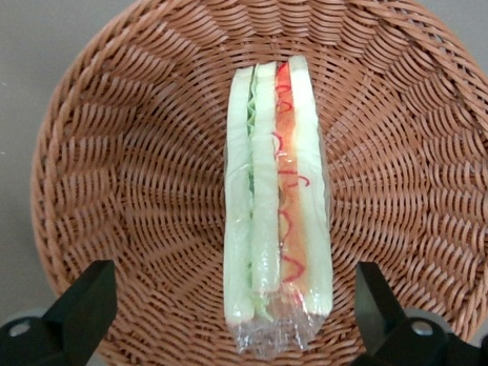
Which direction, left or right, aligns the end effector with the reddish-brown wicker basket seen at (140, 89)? left
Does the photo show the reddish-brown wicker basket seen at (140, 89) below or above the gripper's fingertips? above
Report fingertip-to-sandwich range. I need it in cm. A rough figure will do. 4 cm
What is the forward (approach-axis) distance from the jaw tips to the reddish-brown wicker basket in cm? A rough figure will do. 12 cm
